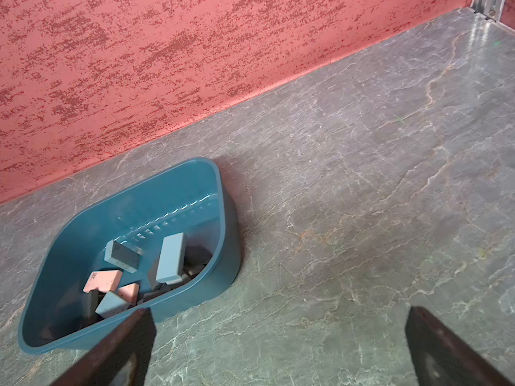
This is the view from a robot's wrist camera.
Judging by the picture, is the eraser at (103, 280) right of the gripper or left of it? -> left
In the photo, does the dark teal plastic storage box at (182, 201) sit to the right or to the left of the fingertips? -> left
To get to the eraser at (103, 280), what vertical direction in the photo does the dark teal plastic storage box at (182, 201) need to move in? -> down
